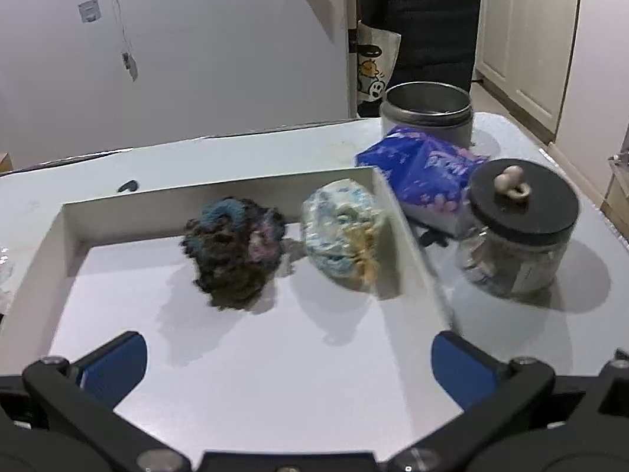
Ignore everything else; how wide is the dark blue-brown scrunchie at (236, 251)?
0.085 metres
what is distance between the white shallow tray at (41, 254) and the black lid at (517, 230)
0.403 metres
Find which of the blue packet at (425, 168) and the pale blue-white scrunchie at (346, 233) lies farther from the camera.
the blue packet
